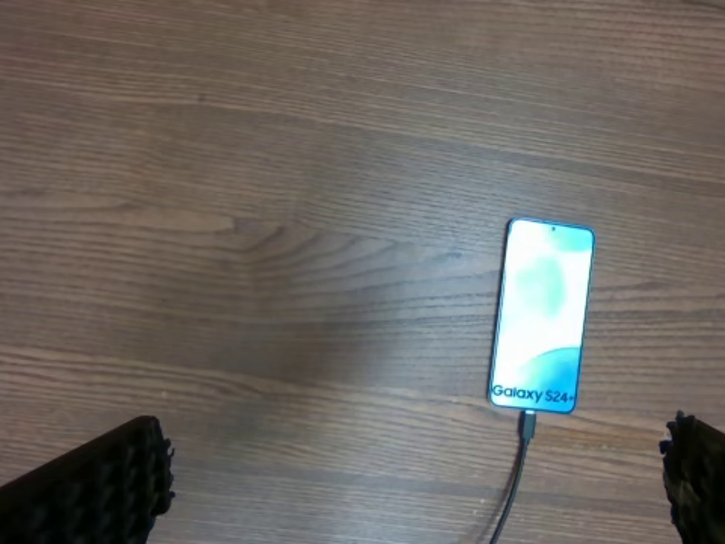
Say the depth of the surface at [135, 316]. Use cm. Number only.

40.1

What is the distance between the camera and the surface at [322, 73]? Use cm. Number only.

40.9

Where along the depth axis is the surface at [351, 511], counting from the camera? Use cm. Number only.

40.0

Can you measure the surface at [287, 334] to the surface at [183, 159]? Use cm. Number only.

16.3

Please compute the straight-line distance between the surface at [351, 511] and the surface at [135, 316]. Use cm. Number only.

23.3

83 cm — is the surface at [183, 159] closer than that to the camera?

yes

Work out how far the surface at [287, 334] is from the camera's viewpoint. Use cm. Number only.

40.3

